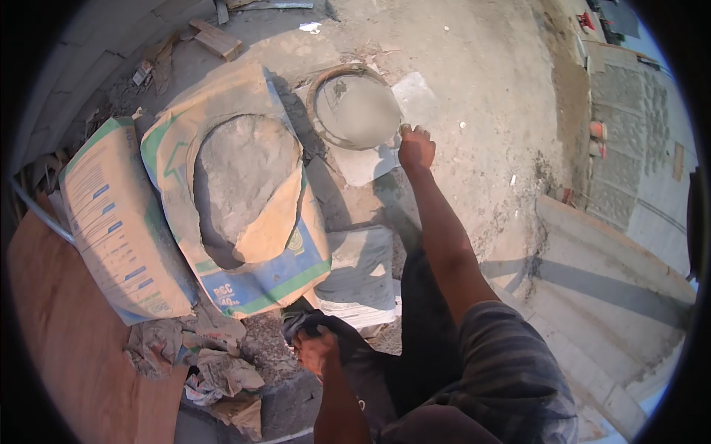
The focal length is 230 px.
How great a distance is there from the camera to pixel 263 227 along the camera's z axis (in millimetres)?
579

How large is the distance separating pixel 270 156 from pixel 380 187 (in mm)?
477

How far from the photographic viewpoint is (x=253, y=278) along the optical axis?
571 mm

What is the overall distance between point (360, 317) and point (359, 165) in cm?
64.4

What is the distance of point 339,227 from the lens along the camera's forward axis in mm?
929

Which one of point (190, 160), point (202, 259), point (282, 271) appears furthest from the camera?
point (282, 271)

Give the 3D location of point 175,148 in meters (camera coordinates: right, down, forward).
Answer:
(-0.410, -0.175, 0.373)

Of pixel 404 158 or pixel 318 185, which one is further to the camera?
pixel 318 185

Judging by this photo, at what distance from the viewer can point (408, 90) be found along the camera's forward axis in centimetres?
75.1

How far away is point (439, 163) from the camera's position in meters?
1.027

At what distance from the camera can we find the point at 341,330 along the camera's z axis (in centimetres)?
57.0

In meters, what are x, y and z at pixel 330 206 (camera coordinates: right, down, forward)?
(-0.098, -0.074, 0.881)

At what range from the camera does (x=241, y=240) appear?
0.590 m

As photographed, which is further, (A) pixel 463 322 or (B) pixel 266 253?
(B) pixel 266 253

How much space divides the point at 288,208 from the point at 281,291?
237mm

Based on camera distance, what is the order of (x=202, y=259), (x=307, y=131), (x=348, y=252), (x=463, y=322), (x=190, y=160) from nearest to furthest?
1. (x=463, y=322)
2. (x=190, y=160)
3. (x=202, y=259)
4. (x=307, y=131)
5. (x=348, y=252)

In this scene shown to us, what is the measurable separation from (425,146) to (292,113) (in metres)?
0.451

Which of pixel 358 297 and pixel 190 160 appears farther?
pixel 358 297

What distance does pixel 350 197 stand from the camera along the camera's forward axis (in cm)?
89.7

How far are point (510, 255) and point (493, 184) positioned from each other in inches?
27.75

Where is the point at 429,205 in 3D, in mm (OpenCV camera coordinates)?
(142, -41, 428)

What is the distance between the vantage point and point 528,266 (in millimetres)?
1807

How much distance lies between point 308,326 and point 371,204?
0.571 metres
